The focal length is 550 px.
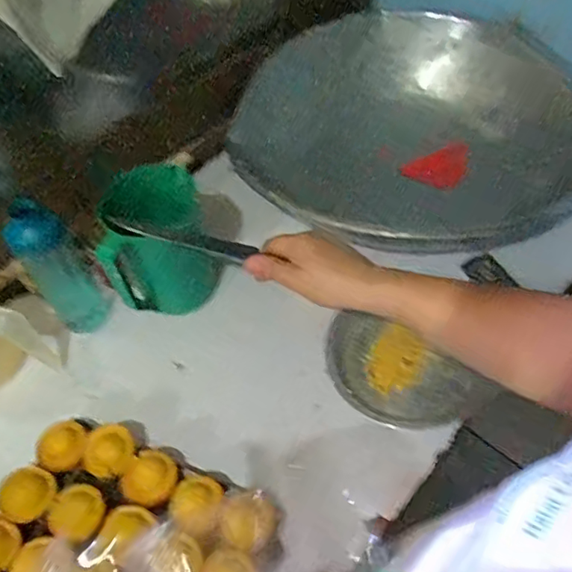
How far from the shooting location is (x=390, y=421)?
732mm

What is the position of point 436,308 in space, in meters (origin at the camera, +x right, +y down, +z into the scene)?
(0.137, 0.022, 0.494)

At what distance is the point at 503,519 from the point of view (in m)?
0.275

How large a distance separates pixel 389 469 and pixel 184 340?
1.157 feet

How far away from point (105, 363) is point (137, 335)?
0.063 meters

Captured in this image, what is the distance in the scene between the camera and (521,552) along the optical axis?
25.2 cm

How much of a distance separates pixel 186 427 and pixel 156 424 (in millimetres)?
41

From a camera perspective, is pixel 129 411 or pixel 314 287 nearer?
pixel 314 287

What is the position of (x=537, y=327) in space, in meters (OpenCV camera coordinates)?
(0.212, 0.036, 0.457)

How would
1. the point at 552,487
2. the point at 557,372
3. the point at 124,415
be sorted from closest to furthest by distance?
the point at 552,487 → the point at 557,372 → the point at 124,415

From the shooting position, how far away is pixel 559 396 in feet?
1.486

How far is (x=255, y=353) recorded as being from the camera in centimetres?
84.0

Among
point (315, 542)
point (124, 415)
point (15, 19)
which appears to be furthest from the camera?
point (124, 415)

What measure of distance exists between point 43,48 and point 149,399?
17.92 inches

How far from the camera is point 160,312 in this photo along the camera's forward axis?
0.844 meters

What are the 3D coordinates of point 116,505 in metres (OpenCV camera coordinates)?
(-0.204, 0.267, 0.671)

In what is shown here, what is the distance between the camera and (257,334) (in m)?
0.858

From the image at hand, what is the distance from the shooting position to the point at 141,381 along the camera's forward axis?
788 mm

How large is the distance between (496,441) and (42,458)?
57.7 centimetres

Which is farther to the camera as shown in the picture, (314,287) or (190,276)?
(190,276)

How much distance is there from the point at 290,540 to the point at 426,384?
0.890 ft

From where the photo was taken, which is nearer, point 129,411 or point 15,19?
point 15,19

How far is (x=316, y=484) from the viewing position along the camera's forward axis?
0.703 meters
